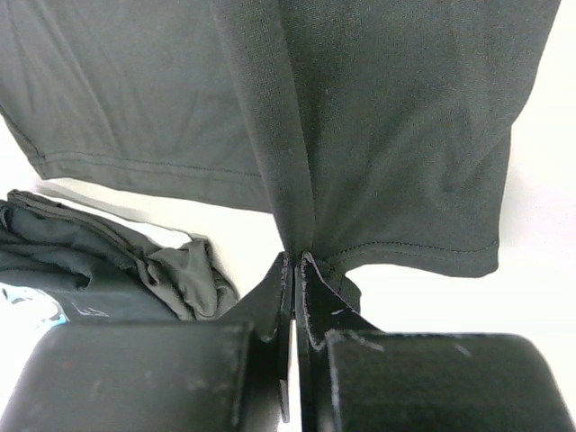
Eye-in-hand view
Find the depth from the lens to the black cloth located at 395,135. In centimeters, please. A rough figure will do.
15 centimeters
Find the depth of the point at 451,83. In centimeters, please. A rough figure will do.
13 centimeters
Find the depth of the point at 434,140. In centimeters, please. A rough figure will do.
15 centimeters
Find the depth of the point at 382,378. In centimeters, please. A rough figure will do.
3 centimeters
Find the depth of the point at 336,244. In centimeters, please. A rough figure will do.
18 centimeters
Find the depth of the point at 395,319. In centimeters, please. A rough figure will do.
23 centimeters
